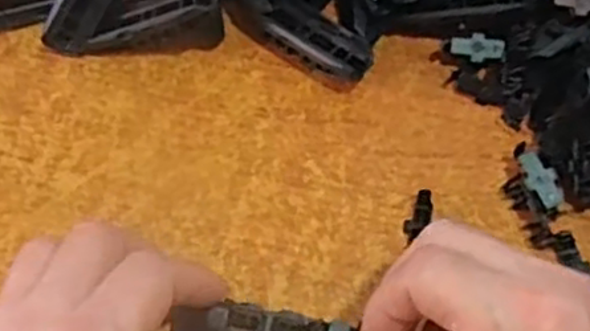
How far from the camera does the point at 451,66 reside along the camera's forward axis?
1.369 feet

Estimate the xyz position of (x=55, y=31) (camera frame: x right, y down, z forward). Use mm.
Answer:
(-116, -65, 404)

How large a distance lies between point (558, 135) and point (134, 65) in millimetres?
202

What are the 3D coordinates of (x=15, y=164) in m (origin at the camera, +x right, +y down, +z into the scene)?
(-0.127, 0.000, 0.380)

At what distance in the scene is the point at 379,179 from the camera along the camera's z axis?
15.14 inches

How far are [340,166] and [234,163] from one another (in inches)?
1.90

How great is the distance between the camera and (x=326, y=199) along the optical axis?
37.9 cm

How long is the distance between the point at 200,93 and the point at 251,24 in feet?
0.149

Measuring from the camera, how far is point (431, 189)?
383mm

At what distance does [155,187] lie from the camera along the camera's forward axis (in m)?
0.378

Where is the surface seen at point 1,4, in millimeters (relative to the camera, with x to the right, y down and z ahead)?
(-146, -80, 415)

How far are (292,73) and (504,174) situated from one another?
0.111 metres

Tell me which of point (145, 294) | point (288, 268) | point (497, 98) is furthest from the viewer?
point (497, 98)

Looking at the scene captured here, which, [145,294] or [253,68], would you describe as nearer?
[145,294]

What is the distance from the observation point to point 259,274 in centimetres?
35.9

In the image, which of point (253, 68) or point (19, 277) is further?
point (253, 68)

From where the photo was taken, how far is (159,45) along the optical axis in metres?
0.415

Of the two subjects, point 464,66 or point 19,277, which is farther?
point 464,66

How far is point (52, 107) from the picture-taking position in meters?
0.398

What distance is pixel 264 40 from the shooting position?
0.420 meters

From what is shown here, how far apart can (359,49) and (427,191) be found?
7.7 cm

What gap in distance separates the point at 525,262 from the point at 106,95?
0.212m

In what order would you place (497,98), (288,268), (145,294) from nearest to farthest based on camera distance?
(145,294) → (288,268) → (497,98)
